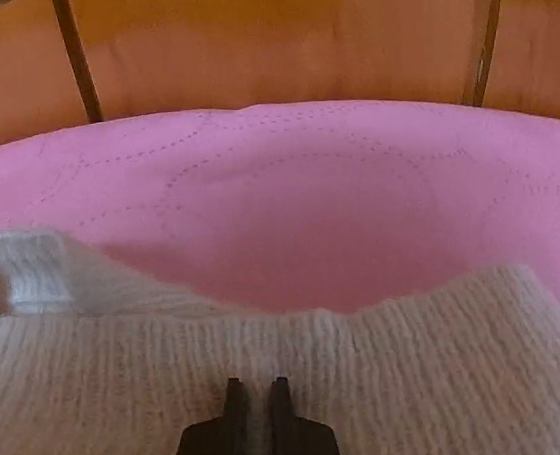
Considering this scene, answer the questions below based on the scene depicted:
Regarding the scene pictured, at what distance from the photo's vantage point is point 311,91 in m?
0.389

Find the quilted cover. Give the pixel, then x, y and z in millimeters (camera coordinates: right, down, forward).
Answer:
[386, 196], at (65, -20, 243)

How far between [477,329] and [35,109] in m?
0.443

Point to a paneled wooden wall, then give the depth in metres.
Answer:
(256, 18), 0.335 metres

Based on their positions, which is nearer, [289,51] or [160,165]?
[160,165]

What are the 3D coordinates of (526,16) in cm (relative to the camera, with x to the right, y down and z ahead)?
(24.7, -22.3, 31.5)

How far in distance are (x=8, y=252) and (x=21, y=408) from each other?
0.064 metres

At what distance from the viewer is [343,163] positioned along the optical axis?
274mm

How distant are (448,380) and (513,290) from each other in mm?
55

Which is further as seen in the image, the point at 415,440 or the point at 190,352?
the point at 190,352

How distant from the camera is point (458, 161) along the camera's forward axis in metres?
0.281

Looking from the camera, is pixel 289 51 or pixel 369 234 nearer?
pixel 369 234

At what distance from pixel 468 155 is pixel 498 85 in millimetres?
159

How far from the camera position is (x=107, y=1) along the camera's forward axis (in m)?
0.308

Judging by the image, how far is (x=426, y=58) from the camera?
1.184ft

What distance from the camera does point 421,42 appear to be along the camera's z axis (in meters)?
0.350

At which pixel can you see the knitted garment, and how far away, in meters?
(136,412), 0.114 meters

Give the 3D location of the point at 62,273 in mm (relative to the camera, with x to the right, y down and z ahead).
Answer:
(-85, 16, 142)

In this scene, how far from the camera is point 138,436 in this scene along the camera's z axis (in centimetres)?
10.7

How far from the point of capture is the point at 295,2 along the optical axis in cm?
32.6
